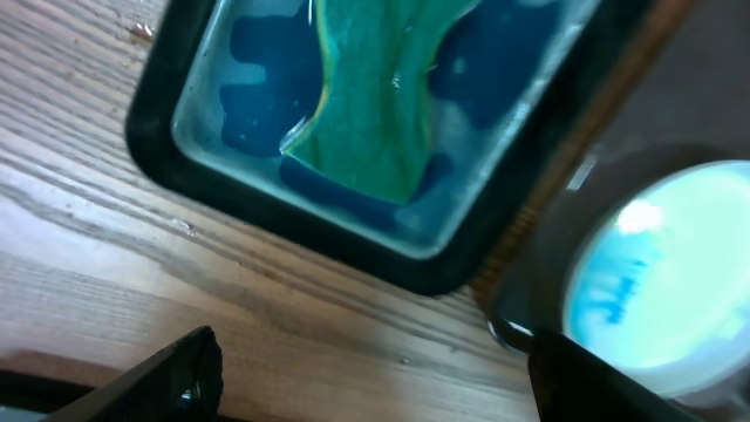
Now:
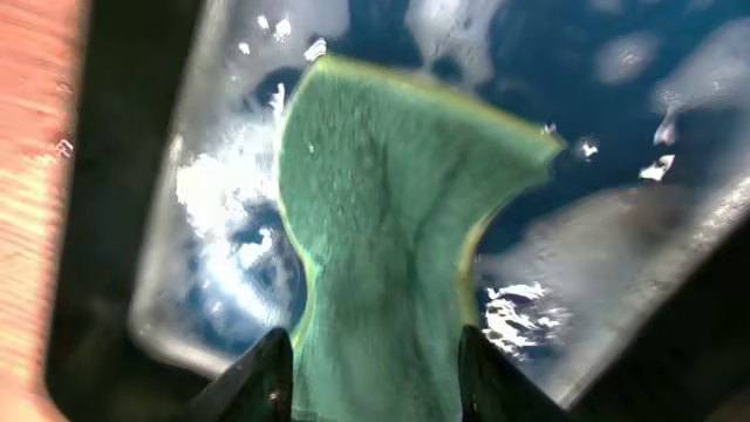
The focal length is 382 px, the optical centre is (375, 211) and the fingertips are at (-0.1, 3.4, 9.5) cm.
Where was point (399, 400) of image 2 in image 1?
[381, 151]
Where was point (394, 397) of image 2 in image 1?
[378, 150]
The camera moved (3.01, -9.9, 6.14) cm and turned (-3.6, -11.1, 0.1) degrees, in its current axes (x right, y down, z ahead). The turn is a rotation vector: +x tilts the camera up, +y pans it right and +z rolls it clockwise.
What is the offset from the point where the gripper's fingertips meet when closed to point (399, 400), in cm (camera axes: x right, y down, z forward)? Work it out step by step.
Same point in image 1: (381, 151)
Lens distortion: small
With the camera's turn undone = (381, 151) rotated by (3.6, 11.1, -0.1) degrees = (457, 124)
Disparity in y = 124 - 400 = -276 px
Pixels from centre = 124 - 211 = -87 px
Depth = (focal length * move down - pixels from centre * move ahead) / disparity = (382 * (-9.9) - (-87) * 6.14) / (-276) = (-3781.8 - (-534.18)) / (-276) = -3247.62 / (-276) = 11.8 cm
Right of the camera = (x - centre x) * depth / focal length = (399 - 375) * 11.8 / 382 = 0.7 cm
Down from the camera = (y - centre y) * depth / focal length = (400 - 211) * 11.8 / 382 = 5.8 cm
From the fingertips = (right, down, depth) - fingertips = (0.7, 5.8, 11.8) - (-0.1, 3.4, 9.5) = (0.8, 2.4, 2.3) cm
Between the fingers? no
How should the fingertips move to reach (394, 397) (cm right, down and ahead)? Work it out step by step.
Same point in image 1: (378, 150)
Lens distortion: small
With the camera's turn undone = (378, 150) rotated by (3.6, 11.1, -0.1) degrees = (453, 123)
Disparity in y = 123 - 397 = -274 px
Pixels from centre = 123 - 211 = -88 px
Depth = (focal length * move down - pixels from centre * move ahead) / disparity = (382 * (-9.9) - (-88) * 6.14) / (-274) = (-3781.8 - (-540.32)) / (-274) = -3241.48 / (-274) = 11.8 cm
Right of the camera = (x - centre x) * depth / focal length = (394 - 375) * 11.8 / 382 = 0.6 cm
Down from the camera = (y - centre y) * depth / focal length = (397 - 211) * 11.8 / 382 = 5.7 cm
From the fingertips = (right, down, depth) - fingertips = (0.6, 5.7, 11.8) - (-0.1, 3.4, 9.5) = (0.7, 2.3, 2.3) cm
Between the fingers? no
